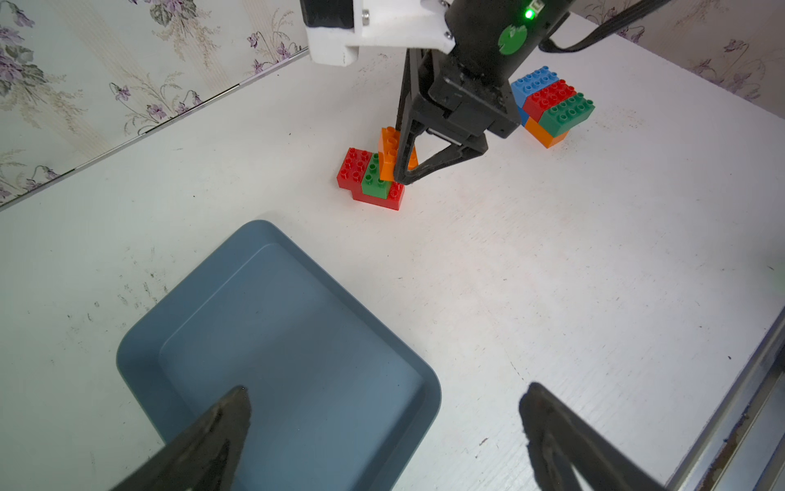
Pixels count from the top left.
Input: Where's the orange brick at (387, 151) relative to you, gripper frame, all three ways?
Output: left by 0 millimeters, up by 44 millimeters, forward by 189 millimeters
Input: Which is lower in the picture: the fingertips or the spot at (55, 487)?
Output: the spot at (55, 487)
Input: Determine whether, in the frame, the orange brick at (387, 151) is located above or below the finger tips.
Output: above
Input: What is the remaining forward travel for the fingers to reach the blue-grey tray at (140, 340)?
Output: roughly 143 millimeters
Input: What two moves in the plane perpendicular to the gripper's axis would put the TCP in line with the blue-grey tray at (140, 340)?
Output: left by 249 millimeters, down by 120 millimeters
